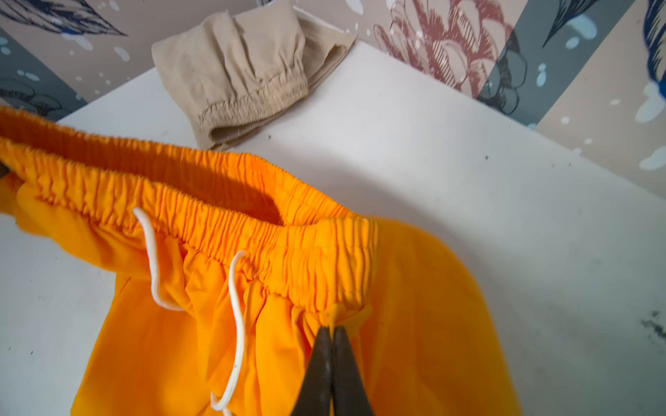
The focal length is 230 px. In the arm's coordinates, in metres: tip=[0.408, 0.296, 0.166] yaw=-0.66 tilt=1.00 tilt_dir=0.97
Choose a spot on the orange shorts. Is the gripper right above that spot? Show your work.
Orange shorts: pixel (331, 267)
Going straight down, the gripper lands at: (344, 344)
Error right in the image ~ 0.000 m
Error up in the image ~ 0.031 m
Image right, in the arm's axes = (cos(yaw), sin(yaw)) = (cos(-0.66), sin(-0.66)) = (0.790, -0.613)
Image up, in the arm's axes = (-sin(yaw), cos(yaw)) = (0.613, 0.790)
Move = error right * image right + error up * image up = 0.000 * (0.790, -0.613) + 0.031 * (0.613, 0.790) = (0.019, 0.024) m
Goal = tip + move = (0.408, 0.296) + (0.019, 0.024) = (0.427, 0.320) m
Length of the move = sqrt(0.019**2 + 0.024**2) = 0.031 m
Lined up (within 0.02 m)? 0.031 >= 0.02, so no
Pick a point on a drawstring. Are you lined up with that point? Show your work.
Drawstring: pixel (218, 403)
Going straight down, the gripper lands at: (344, 344)
Error right in the image ~ -0.081 m
Error up in the image ~ -0.033 m
Image right, in the arm's axes = (cos(yaw), sin(yaw)) = (cos(-0.66), sin(-0.66)) = (0.790, -0.613)
Image up, in the arm's axes = (-sin(yaw), cos(yaw)) = (0.613, 0.790)
Move = error right * image right + error up * image up = -0.081 * (0.790, -0.613) + (-0.033) * (0.613, 0.790) = (-0.084, 0.024) m
Goal = tip + move = (0.408, 0.296) + (-0.084, 0.024) = (0.324, 0.320) m
Length of the move = sqrt((-0.084)**2 + 0.024**2) = 0.087 m
Lined up (within 0.02 m)? 0.087 >= 0.02, so no
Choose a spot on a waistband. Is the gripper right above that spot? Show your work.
Waistband: pixel (79, 168)
Going straight down, the gripper lands at: (344, 344)
Error right in the image ~ -0.154 m
Error up in the image ~ 0.087 m
Image right, in the arm's axes = (cos(yaw), sin(yaw)) = (cos(-0.66), sin(-0.66)) = (0.790, -0.613)
Image up, in the arm's axes = (-sin(yaw), cos(yaw)) = (0.613, 0.790)
Move = error right * image right + error up * image up = -0.154 * (0.790, -0.613) + 0.087 * (0.613, 0.790) = (-0.068, 0.163) m
Goal = tip + move = (0.408, 0.296) + (-0.068, 0.163) = (0.340, 0.459) m
Length of the move = sqrt((-0.068)**2 + 0.163**2) = 0.177 m
Lined up (within 0.02 m)? 0.177 >= 0.02, so no
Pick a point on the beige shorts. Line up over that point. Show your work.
Beige shorts: pixel (237, 68)
Going straight down, the gripper lands at: (344, 344)
Error right in the image ~ -0.148 m
Error up in the image ~ 0.339 m
Image right, in the arm's axes = (cos(yaw), sin(yaw)) = (cos(-0.66), sin(-0.66)) = (0.790, -0.613)
Image up, in the arm's axes = (-sin(yaw), cos(yaw)) = (0.613, 0.790)
Move = error right * image right + error up * image up = -0.148 * (0.790, -0.613) + 0.339 * (0.613, 0.790) = (0.091, 0.359) m
Goal = tip + move = (0.408, 0.296) + (0.091, 0.359) = (0.499, 0.655) m
Length of the move = sqrt(0.091**2 + 0.359**2) = 0.370 m
Lined up already (within 0.02 m)? 0.370 >= 0.02, so no
